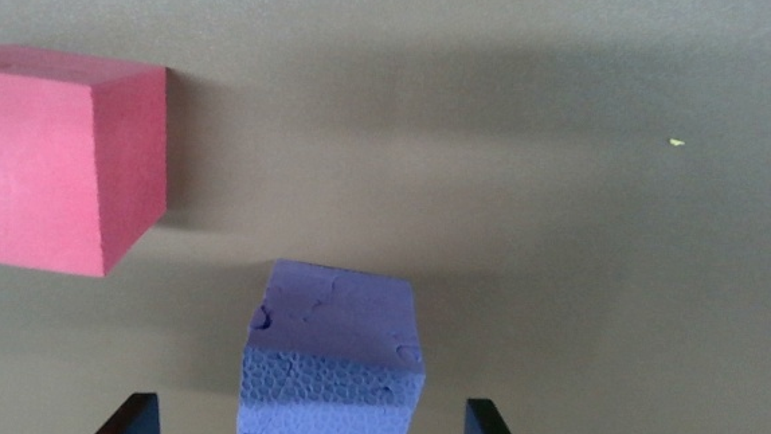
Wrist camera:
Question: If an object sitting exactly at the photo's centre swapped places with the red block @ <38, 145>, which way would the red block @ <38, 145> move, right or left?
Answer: right

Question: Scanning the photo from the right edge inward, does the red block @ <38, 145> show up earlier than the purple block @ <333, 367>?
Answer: no

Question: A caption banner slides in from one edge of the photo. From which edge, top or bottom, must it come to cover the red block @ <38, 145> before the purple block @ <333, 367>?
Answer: top

